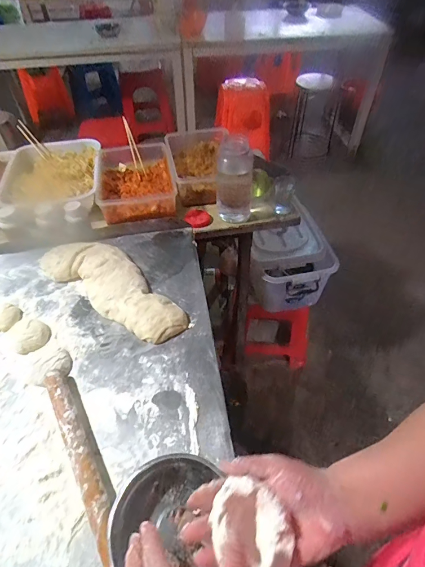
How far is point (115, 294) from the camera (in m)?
0.693
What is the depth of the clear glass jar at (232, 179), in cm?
86.8
